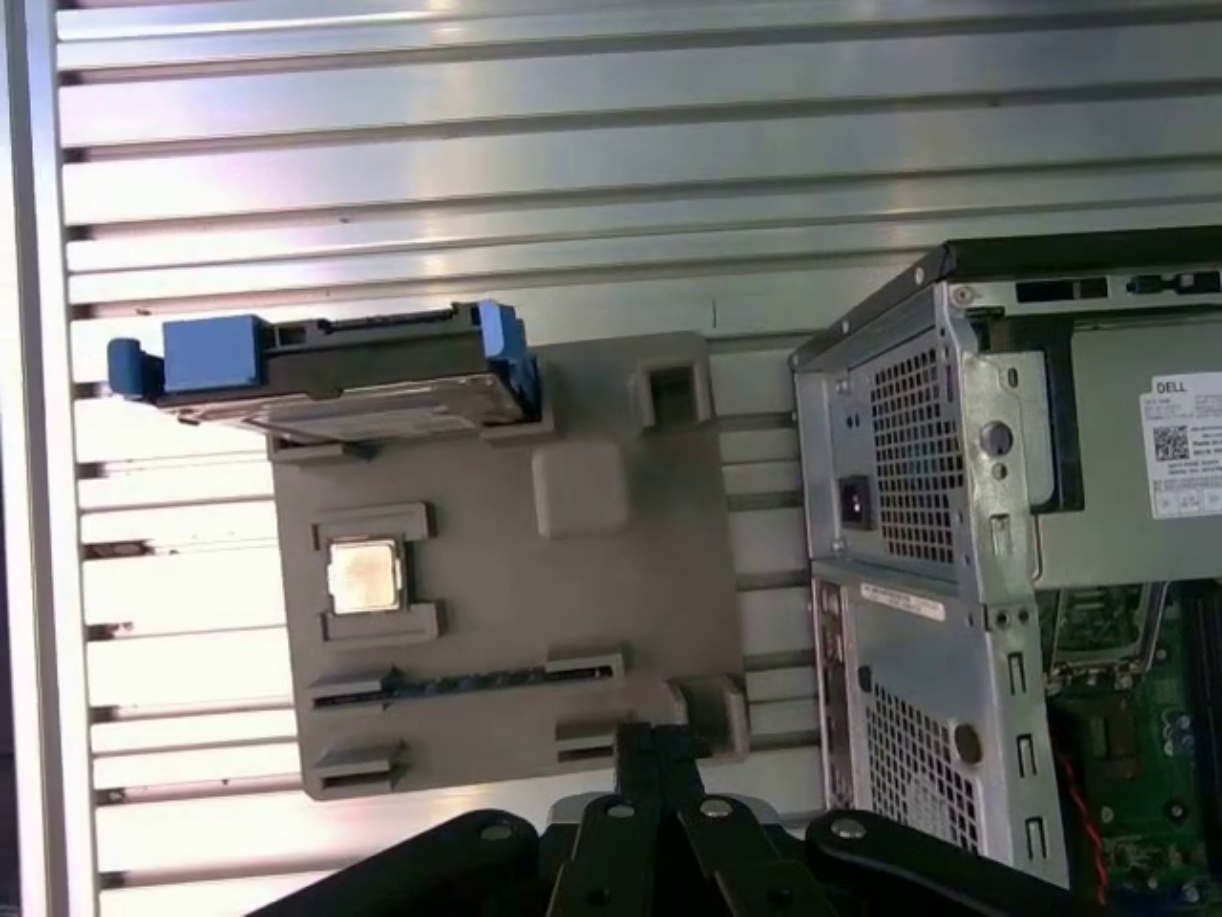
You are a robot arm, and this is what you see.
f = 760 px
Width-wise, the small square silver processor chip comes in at 35mm.
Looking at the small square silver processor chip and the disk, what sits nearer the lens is the disk.
